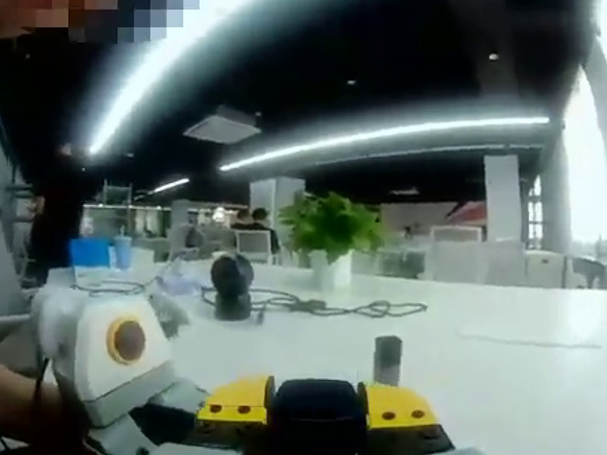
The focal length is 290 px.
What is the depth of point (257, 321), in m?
0.564
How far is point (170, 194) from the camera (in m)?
4.756
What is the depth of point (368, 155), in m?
4.500
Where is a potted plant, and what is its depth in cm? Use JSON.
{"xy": [331, 226], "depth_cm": 88.2}
